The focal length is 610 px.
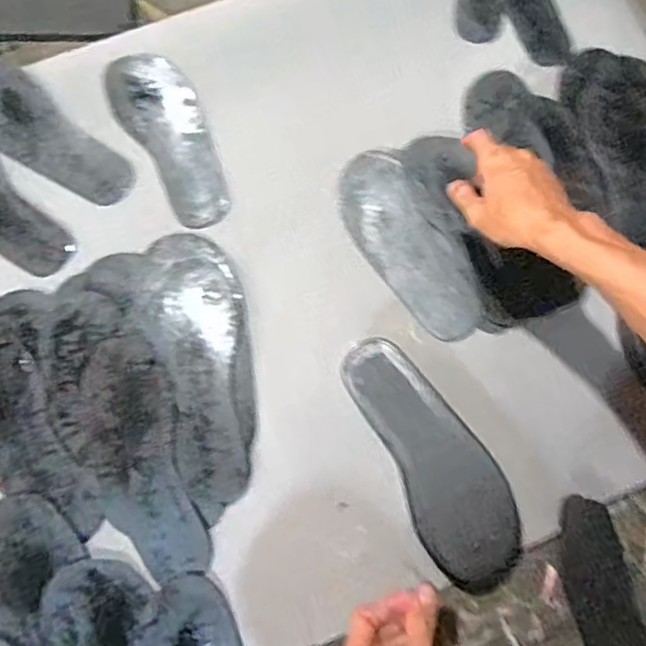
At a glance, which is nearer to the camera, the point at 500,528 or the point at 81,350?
the point at 500,528

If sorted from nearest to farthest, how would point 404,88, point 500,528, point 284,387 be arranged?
1. point 500,528
2. point 284,387
3. point 404,88

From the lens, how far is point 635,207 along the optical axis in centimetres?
66.1

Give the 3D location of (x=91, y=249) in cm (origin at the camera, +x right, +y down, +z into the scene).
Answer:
(-25.9, -8.9, 72.7)

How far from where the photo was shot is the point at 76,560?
0.664 meters

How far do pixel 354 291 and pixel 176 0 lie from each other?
0.464m

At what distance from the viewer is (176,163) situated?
73.2cm

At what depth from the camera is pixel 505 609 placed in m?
0.597

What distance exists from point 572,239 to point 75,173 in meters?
0.571

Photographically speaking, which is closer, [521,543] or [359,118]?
[521,543]

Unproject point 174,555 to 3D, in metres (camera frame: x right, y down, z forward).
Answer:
(-0.138, 0.219, 0.653)

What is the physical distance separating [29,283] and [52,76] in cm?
24.8

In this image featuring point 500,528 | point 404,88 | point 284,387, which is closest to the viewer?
point 500,528

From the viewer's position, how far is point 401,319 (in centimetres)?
66.1

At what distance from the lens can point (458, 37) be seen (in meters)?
0.719

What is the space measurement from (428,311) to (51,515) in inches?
16.84

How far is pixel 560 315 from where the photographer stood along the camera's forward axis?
2.234 ft

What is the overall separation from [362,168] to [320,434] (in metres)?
0.304

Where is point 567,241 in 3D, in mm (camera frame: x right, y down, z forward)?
(193, -64, 452)

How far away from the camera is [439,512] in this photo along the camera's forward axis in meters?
0.591

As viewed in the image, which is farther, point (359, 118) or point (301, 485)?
point (359, 118)

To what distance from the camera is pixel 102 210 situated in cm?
73.2

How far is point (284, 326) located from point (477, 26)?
447 mm
